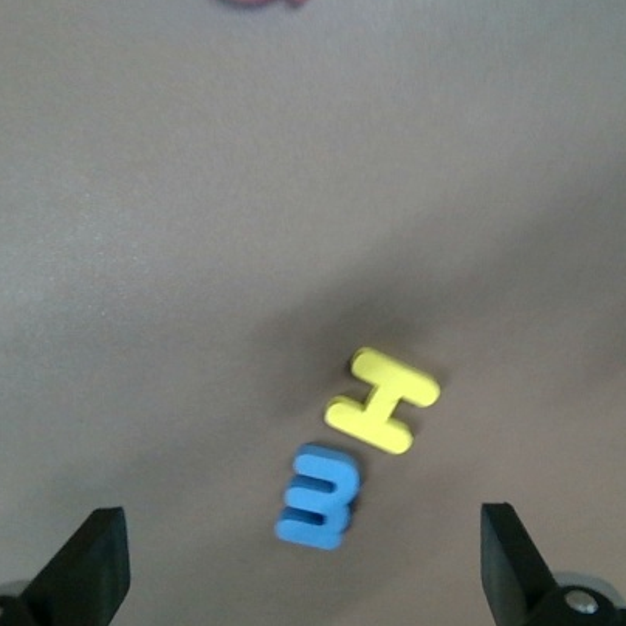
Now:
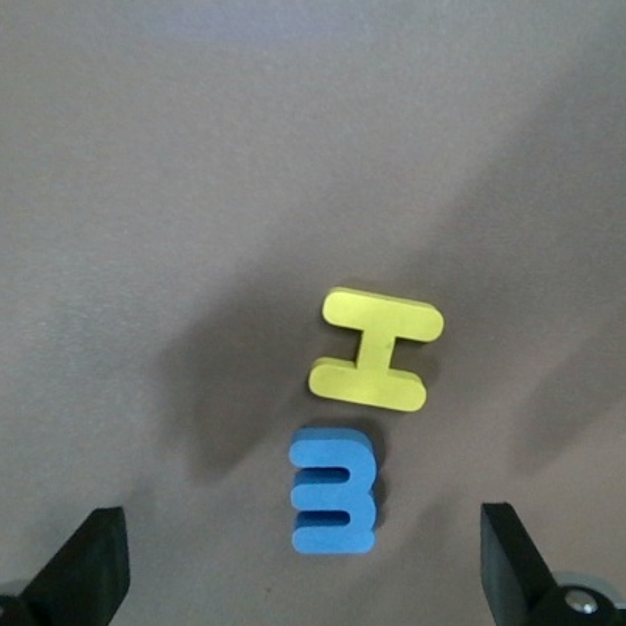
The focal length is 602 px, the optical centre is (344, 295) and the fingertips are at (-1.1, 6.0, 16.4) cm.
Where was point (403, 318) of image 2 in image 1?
[411, 384]
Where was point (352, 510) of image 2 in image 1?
[330, 516]
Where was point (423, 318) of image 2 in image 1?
[426, 388]
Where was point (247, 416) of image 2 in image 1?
[268, 423]
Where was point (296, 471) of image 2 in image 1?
[295, 476]
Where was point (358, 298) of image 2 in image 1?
[381, 361]
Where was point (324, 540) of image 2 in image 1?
[301, 533]
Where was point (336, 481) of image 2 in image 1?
[324, 491]
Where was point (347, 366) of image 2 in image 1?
[358, 408]
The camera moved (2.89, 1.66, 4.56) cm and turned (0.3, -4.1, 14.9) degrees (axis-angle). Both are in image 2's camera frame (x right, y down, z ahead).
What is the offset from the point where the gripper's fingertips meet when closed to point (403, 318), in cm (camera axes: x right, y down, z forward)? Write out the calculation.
Match in image 1: (411, 384)
Lens distortion: small
With the camera's turn undone = (411, 384) rotated by (-0.3, 4.1, -14.9) degrees = (476, 362)
Disparity in x = 476 − 403 = 73 px
Pixels from centre = 476 − 344 = 132 px
Depth = (focal length × move right − pixels from centre × move ahead) / disparity = (602 × 2.89 − 132 × 4.56) / 73 = (1739.78 − 601.92) / 73 = 1137.86 / 73 = 15.6 cm
Right of the camera = (x − centre x) × depth / focal length = (403 − 344) × 15.6 / 602 = 1.5 cm
Down from the camera = (y − centre y) × depth / focal length = (318 − 295) × 15.6 / 602 = 0.6 cm
Offset = (right, down, depth) − fingertips = (1.5, 0.6, 15.6) − (-1.1, 6.0, 16.4) = (2.6, -5.4, -0.8) cm
Would closing now pinch that exact spot? no
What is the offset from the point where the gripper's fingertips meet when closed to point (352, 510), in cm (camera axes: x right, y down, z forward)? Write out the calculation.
Match in image 1: (330, 516)
Lens distortion: small
With the camera's turn undone = (330, 516) rotated by (-0.3, 4.1, -14.9) degrees = (431, 511)
Disparity in x = 431 − 352 = 79 px
Pixels from centre = 431 − 344 = 87 px
Depth = (focal length × move right − pixels from centre × move ahead) / disparity = (602 × 2.89 − 87 × 4.56) / 79 = (1739.78 − 396.72) / 79 = 1343.06 / 79 = 17.0 cm
Right of the camera = (x − centre x) × depth / focal length = (352 − 344) × 17.0 / 602 = 0.2 cm
Down from the camera = (y − centre y) × depth / focal length = (510 − 295) × 17.0 / 602 = 6.1 cm
Offset = (right, down, depth) − fingertips = (0.2, 6.1, 17.0) − (-1.1, 6.0, 16.4) = (1.3, 0.1, 0.6) cm
Would closing now pinch that exact spot? maybe
